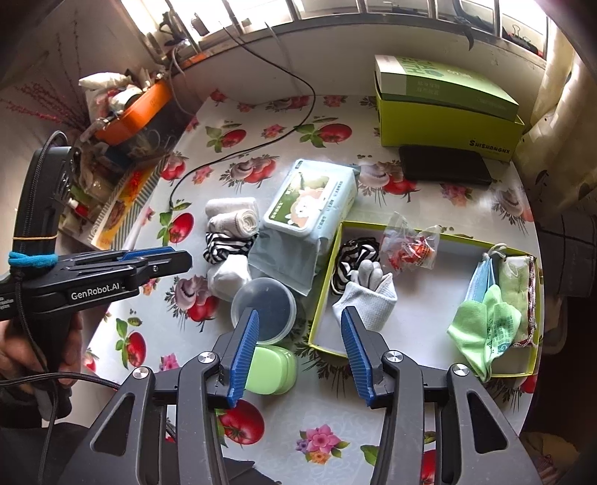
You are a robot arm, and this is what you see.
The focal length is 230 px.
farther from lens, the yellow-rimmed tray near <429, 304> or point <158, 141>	point <158, 141>
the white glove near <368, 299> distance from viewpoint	21.1 centimetres
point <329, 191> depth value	26.4 centimetres
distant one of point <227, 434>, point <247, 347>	point <227, 434>
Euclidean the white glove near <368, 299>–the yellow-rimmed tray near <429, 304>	9.1 centimetres
